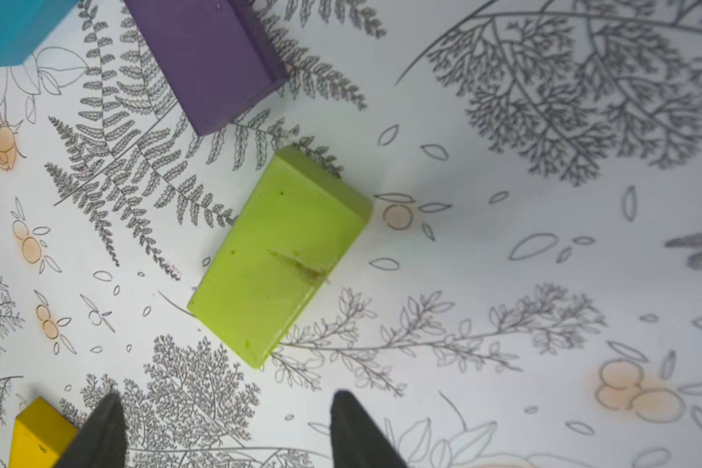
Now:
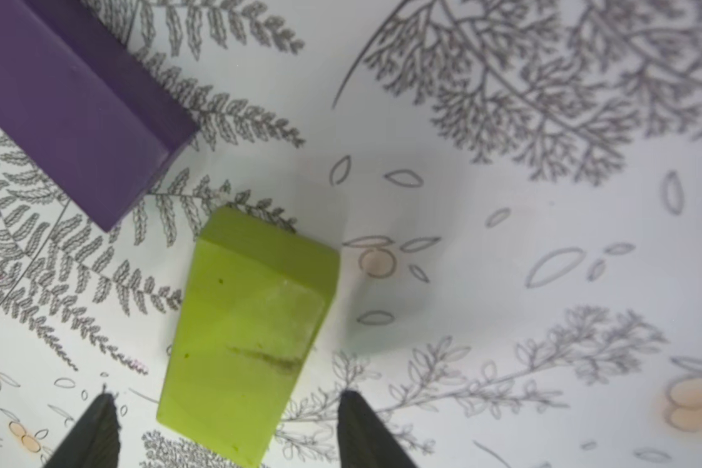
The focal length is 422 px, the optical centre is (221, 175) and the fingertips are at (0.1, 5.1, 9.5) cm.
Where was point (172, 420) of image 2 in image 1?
[200, 308]
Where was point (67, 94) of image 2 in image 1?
[207, 22]
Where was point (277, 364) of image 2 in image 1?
[305, 273]
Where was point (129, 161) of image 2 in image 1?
[237, 83]
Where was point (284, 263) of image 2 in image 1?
[330, 190]
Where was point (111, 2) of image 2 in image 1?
out of view
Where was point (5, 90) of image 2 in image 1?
[159, 10]
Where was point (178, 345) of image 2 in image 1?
[221, 251]
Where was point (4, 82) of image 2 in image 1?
[161, 4]
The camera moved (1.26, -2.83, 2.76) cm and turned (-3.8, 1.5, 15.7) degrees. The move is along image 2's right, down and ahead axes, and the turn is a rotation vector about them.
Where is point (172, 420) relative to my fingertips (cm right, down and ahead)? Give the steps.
In image 1: (200, 308)
Lens distortion: small
Without the rotation = (200, 308) rotated by (3.8, -1.5, -15.7) degrees = (222, 280)
Disparity in y = 280 - 420 = -140 px
Pixels from centre = 280 - 175 = 105 px
Depth = (focal length · move down - pixels from centre · move ahead) / disparity = (422 · (-2.83) - 105 · 2.76) / (-140) = (-1194.26 - 289.8) / (-140) = -1484.06 / (-140) = 10.6 cm
Right of the camera ≈ -1.2 cm
Down from the camera ≈ 5.7 cm
From the fingertips = (right, down, depth) - fingertips = (-1.2, 5.7, 10.6) - (0.1, 5.1, 9.5) = (-1.3, 0.6, 1.1) cm
If I closed now, would that point be between the fingertips? maybe
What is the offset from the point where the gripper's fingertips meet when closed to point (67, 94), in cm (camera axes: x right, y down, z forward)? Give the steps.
In image 1: (207, 22)
Lens distortion: small, but non-square pixels can throw off triangulation
Depth by eye ≈ 8.3 cm
Right of the camera = (x - centre x) · depth / focal length = (67 - 221) · 8.3 / 422 = -3.0 cm
Down from the camera = (y - centre y) · depth / focal length = (94 - 175) · 8.3 / 422 = -1.6 cm
From the fingertips = (right, down, depth) - fingertips = (-3.0, -1.6, 8.3) - (0.1, 5.1, 9.5) = (-3.1, -6.7, -1.2) cm
If I closed now, would that point be between the fingertips? no
